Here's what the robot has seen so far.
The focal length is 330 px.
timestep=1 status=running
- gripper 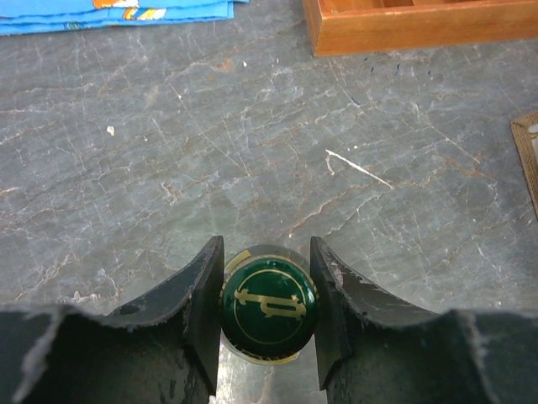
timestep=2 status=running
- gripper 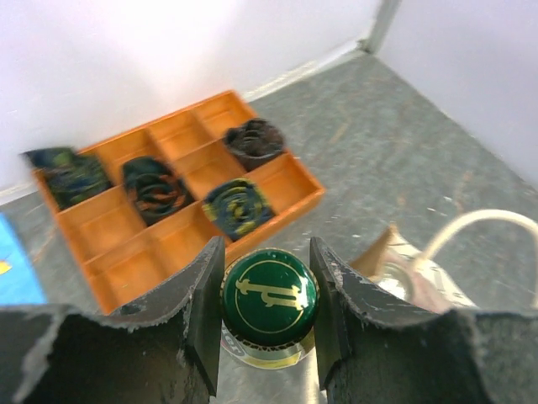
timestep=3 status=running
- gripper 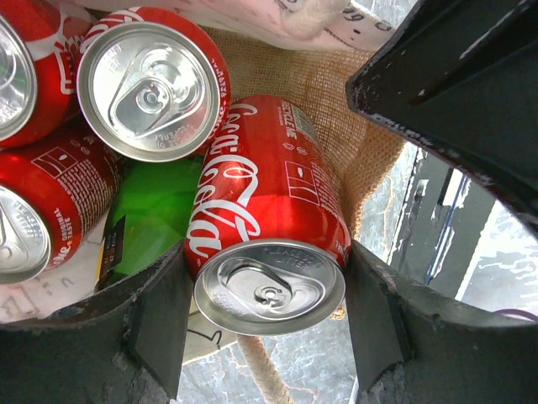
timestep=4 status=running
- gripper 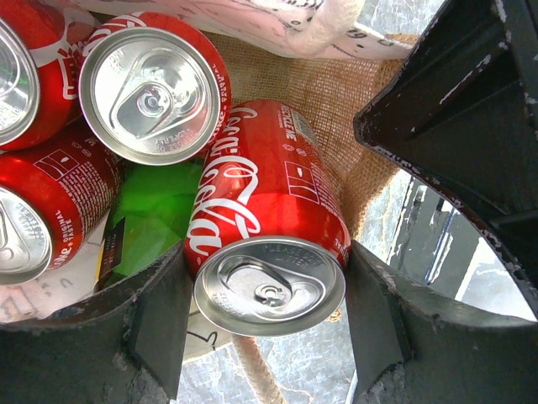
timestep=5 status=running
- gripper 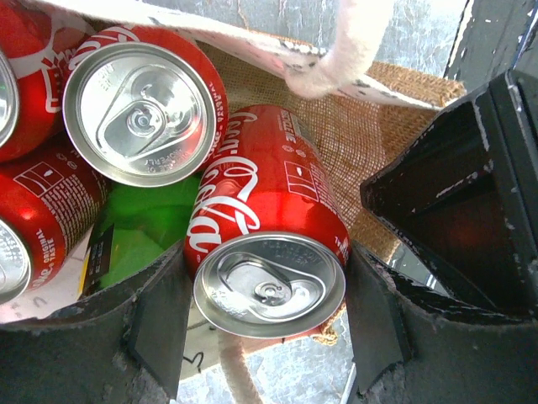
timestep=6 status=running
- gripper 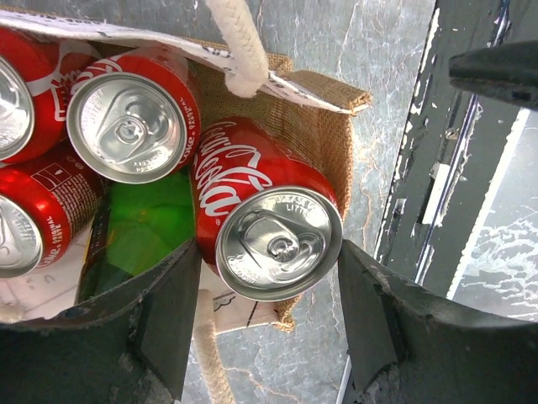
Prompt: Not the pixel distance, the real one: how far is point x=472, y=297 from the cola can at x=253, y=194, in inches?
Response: 17.0 in

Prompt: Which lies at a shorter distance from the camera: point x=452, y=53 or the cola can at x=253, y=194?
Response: the cola can at x=253, y=194

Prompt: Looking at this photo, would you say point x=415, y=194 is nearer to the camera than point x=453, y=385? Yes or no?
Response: no

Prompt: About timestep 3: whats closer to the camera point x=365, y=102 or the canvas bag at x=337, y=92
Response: point x=365, y=102

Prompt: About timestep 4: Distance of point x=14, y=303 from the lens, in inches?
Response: 6.1 in

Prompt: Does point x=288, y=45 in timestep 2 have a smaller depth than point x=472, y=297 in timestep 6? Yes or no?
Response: no

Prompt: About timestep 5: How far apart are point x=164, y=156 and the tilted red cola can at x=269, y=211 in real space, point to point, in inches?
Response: 2.0 in

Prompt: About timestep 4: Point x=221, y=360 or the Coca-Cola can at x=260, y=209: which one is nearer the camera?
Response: the Coca-Cola can at x=260, y=209

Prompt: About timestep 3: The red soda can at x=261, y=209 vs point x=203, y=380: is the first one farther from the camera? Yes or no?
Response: no

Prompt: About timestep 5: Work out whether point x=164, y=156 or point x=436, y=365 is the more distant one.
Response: point x=164, y=156

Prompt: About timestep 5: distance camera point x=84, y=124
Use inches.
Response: 4.7 in

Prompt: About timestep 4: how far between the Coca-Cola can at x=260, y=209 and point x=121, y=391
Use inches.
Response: 2.4 in

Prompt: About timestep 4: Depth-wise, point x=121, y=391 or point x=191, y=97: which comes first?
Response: point x=121, y=391

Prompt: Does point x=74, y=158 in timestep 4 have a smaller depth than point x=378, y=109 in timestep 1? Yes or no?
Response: yes

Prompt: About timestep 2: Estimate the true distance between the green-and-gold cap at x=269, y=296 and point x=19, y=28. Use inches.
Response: 17.1 in

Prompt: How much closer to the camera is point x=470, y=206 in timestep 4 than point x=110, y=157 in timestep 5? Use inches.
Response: 1.7 in

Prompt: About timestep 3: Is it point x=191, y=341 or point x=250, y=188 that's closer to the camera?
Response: point x=250, y=188

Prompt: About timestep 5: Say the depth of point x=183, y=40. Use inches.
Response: 4.7 in

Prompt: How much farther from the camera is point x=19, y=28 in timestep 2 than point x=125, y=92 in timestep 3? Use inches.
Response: 9.1 in

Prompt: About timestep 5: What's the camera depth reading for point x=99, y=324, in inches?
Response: 2.5 in

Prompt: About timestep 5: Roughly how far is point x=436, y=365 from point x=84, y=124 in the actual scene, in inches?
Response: 5.1 in

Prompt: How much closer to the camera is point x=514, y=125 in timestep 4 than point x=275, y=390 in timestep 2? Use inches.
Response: 12.9 in

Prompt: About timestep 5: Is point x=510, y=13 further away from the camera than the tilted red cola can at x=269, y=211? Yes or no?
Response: yes

